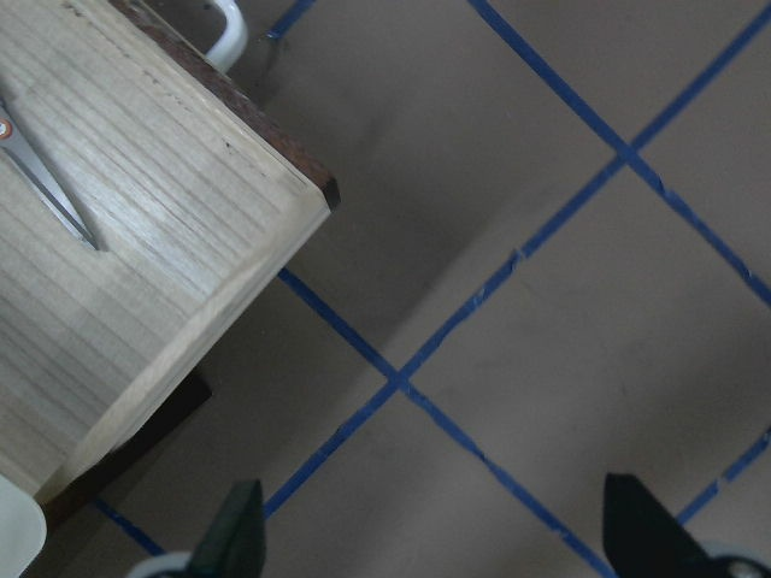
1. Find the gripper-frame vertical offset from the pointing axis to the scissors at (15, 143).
up 12.0 cm
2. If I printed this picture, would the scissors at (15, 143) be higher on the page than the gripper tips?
yes
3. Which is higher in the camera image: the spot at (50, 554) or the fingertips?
the fingertips
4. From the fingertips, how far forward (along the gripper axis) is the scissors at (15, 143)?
15.4 cm
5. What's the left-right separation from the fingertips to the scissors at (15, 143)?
left 21.4 cm
